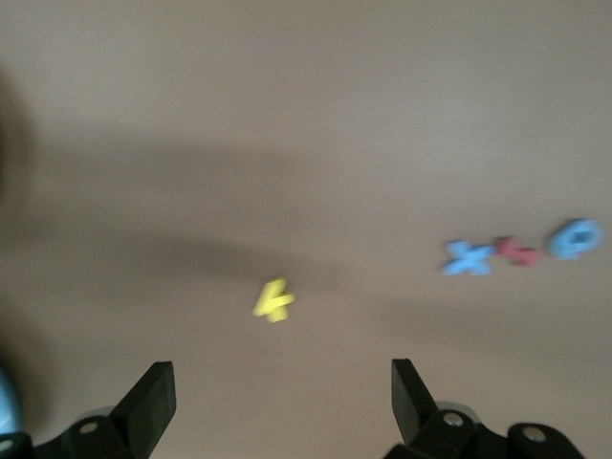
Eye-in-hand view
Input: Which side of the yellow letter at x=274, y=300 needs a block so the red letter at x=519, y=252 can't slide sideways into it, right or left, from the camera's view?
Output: right
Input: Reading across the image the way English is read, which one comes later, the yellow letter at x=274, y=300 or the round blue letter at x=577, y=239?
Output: the round blue letter
